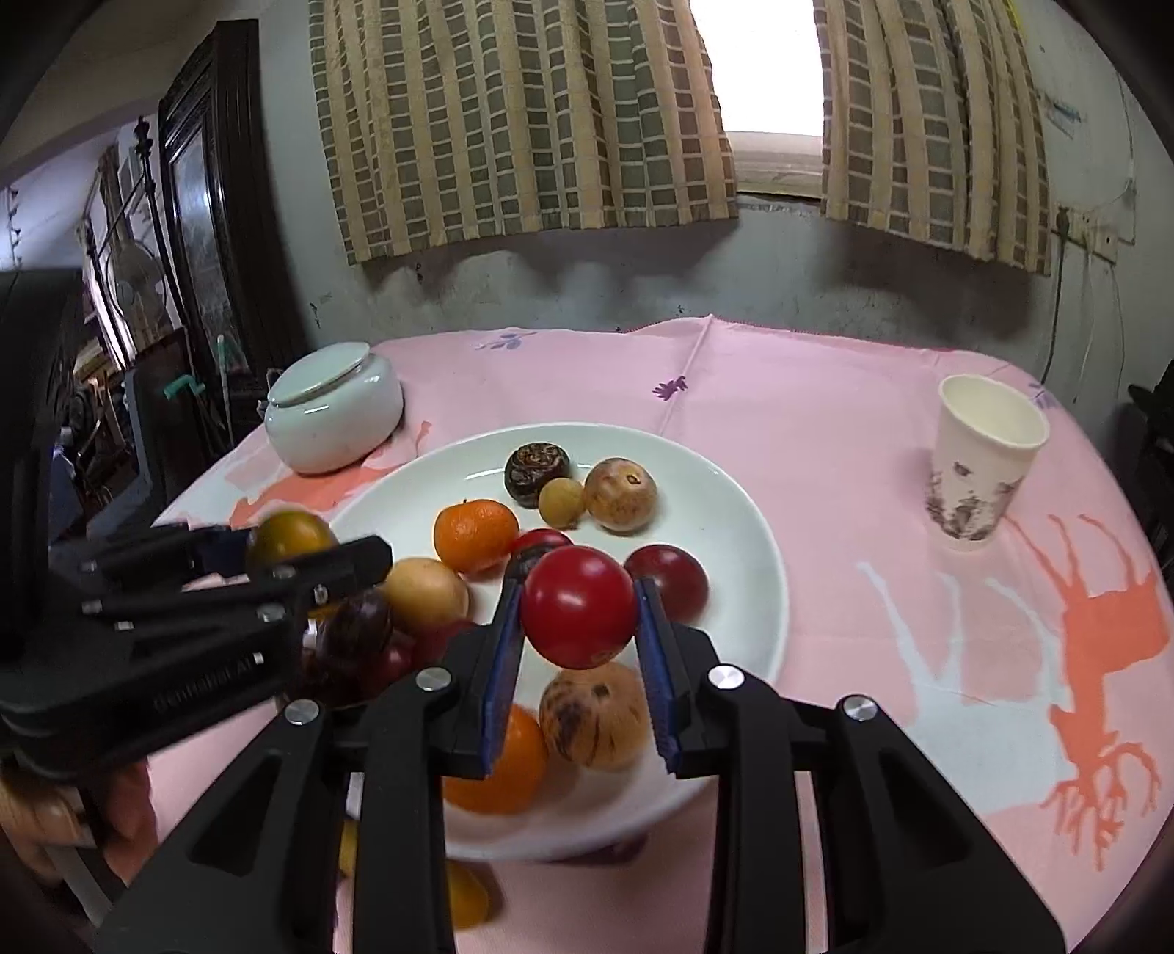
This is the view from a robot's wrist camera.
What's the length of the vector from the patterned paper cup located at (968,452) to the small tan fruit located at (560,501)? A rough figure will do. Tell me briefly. That's roughly 22 centimeters.
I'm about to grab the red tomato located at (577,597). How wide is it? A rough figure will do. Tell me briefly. The red tomato located at (577,597): about 3 centimeters.
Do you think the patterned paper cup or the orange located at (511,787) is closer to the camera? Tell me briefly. The orange sits closer.
